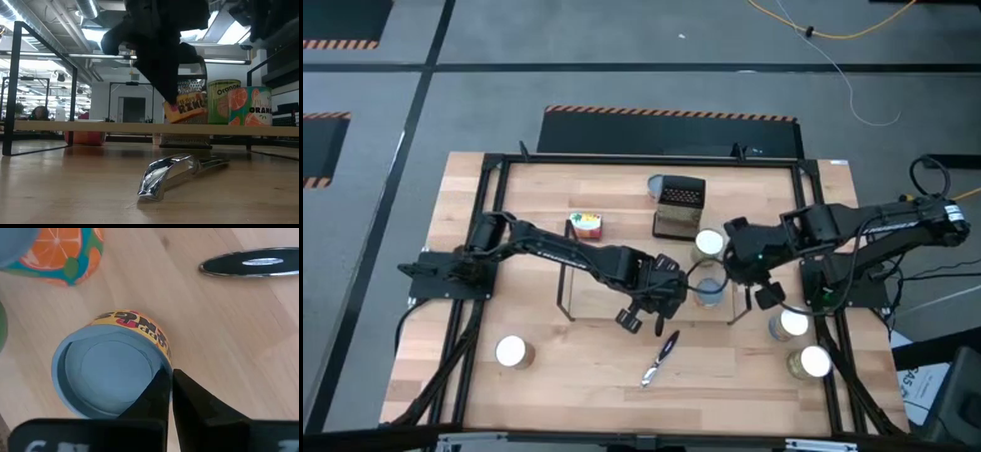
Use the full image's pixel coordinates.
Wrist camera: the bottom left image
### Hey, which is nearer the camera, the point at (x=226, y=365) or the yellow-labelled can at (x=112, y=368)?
the yellow-labelled can at (x=112, y=368)

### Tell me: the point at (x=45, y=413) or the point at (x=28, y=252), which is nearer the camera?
the point at (x=28, y=252)

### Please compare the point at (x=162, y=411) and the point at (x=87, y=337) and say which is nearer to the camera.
the point at (x=162, y=411)

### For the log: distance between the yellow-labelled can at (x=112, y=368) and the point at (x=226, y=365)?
97 millimeters

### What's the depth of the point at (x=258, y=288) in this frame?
166 millimeters

